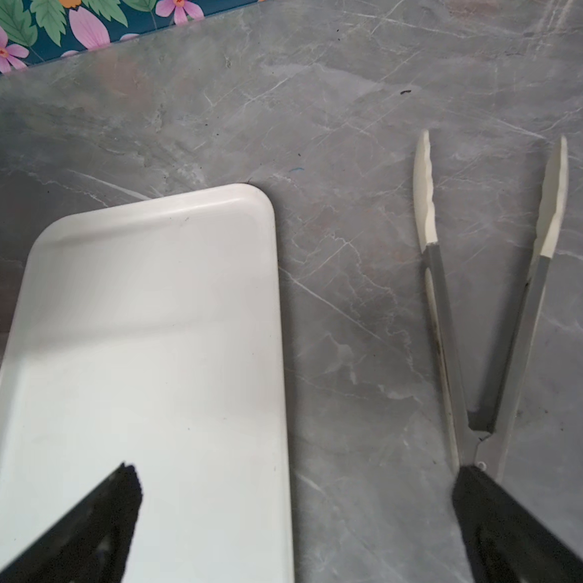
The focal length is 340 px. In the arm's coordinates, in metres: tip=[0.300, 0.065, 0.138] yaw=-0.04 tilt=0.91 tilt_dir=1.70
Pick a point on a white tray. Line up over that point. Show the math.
White tray: at (139, 377)
Where the gripper would land: (334, 466)
Offset right in the picture ≈ -0.139 m
Offset up in the picture ≈ 0.055 m
Picture right, in the arm's axes = (cos(yaw), sin(yaw)) = (cos(-0.04), sin(-0.04)) = (0.999, -0.040)
Picture up, in the arm's axes = (-sin(yaw), cos(yaw)) = (0.040, 0.999)
Move = offset right × picture right + offset up × picture up = -0.139 × (0.999, -0.040) + 0.055 × (0.040, 0.999) = (-0.137, 0.061) m
New position = tip + move = (0.300, 0.065) + (-0.137, 0.061) = (0.163, 0.126) m
Length of the move = √((-0.137)² + 0.061²) = 0.150 m
Already lined up (within 0.02 m)? 0.150 ≥ 0.02, so no
